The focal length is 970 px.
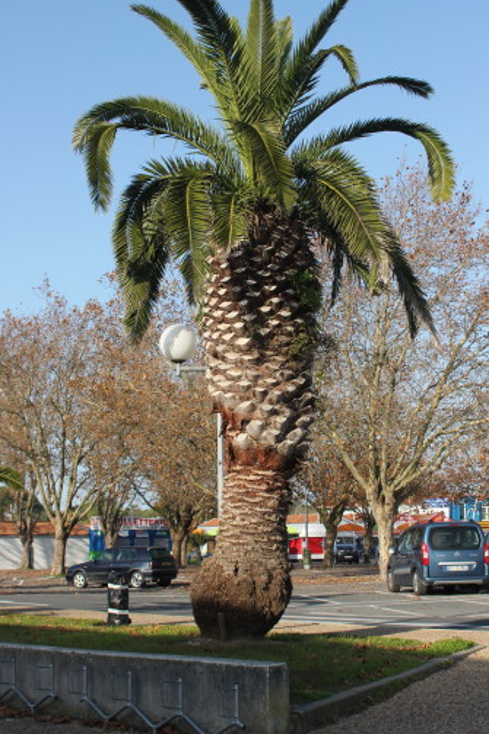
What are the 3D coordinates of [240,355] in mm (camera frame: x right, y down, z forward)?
(-46, -125, 10269)

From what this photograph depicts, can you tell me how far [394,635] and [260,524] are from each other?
13.2 ft

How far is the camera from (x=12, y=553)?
6267 cm

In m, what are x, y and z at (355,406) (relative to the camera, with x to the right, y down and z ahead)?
(3.40, 1.20, 29.73)

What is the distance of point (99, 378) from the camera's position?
34.7 m

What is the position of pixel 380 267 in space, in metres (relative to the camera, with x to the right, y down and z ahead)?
(1.53, -1.12, 10.91)

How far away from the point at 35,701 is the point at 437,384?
2081 centimetres

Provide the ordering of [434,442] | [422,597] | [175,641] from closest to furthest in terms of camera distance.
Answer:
[175,641]
[422,597]
[434,442]

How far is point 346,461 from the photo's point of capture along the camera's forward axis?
97.5 feet

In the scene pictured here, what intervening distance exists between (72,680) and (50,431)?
3120 centimetres

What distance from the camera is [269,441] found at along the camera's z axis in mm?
10090

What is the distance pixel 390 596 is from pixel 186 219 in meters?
15.4

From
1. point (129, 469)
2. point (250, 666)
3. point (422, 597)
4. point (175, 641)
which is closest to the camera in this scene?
point (250, 666)

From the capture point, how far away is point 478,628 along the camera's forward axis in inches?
596

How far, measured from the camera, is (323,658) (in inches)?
386

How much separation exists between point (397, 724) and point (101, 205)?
6.97 m

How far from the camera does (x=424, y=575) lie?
875 inches

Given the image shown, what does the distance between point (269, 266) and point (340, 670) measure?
418 centimetres

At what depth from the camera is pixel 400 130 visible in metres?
12.1

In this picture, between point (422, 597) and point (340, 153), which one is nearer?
point (340, 153)

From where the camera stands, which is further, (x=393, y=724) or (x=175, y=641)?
(x=175, y=641)

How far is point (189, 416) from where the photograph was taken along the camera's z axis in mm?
31802

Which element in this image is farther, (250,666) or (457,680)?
(457,680)
